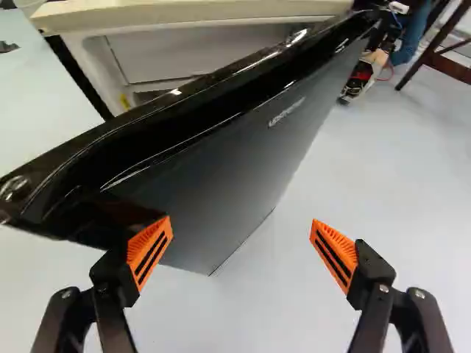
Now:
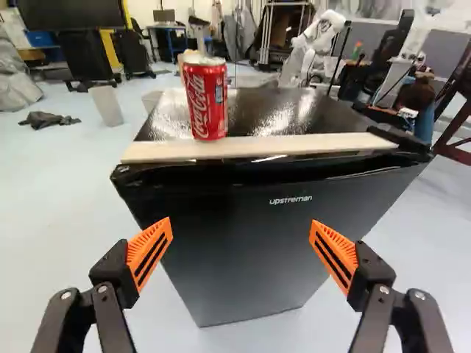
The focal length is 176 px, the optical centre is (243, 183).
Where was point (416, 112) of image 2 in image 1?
[407, 8]
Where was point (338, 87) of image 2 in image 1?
out of view
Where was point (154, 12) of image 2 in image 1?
out of view
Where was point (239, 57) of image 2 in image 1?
out of view
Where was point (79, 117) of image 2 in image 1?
[17, 42]
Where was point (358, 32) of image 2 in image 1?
out of view
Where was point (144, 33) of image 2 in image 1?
out of view
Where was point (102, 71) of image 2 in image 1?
out of view
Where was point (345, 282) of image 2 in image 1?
on the gripper
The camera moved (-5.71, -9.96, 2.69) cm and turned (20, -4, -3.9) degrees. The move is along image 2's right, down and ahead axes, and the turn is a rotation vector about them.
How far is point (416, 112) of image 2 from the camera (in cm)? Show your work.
In image 1: (407, 8)
Lens distortion: too large to triangulate
Estimated depth ≈ 104.6 cm
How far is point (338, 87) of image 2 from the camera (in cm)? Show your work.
In image 1: out of view, so can't triangulate
Estimated depth ≈ 205.2 cm
